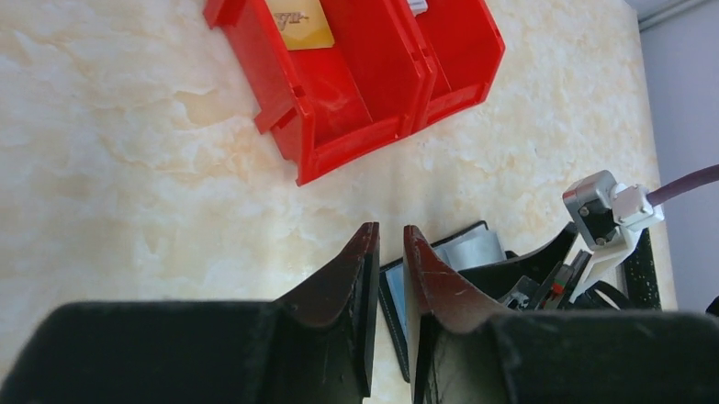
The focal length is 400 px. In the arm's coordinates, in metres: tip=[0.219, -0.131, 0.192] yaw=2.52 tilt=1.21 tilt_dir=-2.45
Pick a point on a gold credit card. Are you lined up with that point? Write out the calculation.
Gold credit card: at (294, 4)
Spot straight below the gripper: (249, 261)
Gap right in the picture: about 0.012 m
Gap up in the picture: about 0.220 m
Picture right, in the arm's axes = (cos(yaw), sin(yaw)) = (cos(2.52), sin(2.52)) = (-0.813, 0.582)
Picture up, in the arm's axes = (-sin(yaw), cos(yaw)) = (-0.582, -0.813)
Move = gap right * picture right + gap up * picture up = 0.012 * (-0.813, 0.582) + 0.220 * (-0.582, -0.813) = (-0.138, -0.172) m
Target = tip + move = (0.219, -0.131) + (-0.138, -0.172) = (0.081, -0.303) m
Length of the move = sqrt((-0.138)^2 + (-0.172)^2) = 0.221 m
Lined up (within 0.02 m)? 0.221 >= 0.02, so no
